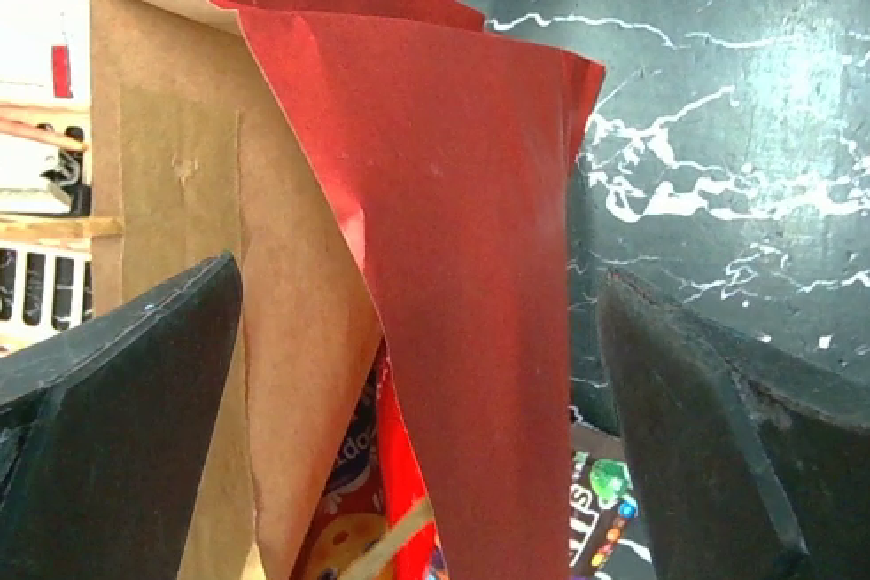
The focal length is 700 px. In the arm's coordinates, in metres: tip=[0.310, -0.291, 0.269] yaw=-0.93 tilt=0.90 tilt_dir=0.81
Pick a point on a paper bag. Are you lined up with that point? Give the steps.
Paper bag: pixel (387, 148)
Where the gripper would land if it went straight down: (429, 273)
Gap right in the picture ≈ -0.011 m
Gap up in the picture ≈ 0.030 m
Picture right, in the arm's axes = (cos(yaw), sin(yaw)) = (cos(-0.93), sin(-0.93)) = (0.598, -0.802)
Picture up, in the arm's axes = (-sin(yaw), cos(yaw)) = (0.802, 0.598)
Move = gap right × picture right + gap up × picture up = -0.011 × (0.598, -0.802) + 0.030 × (0.802, 0.598) = (0.017, 0.027) m
Target = tip + move = (0.310, -0.291) + (0.017, 0.027) = (0.327, -0.264) m
Distance to move = √(0.017² + 0.027²) = 0.032 m
Lined up (within 0.02 m)? 0.032 ≥ 0.02, so no
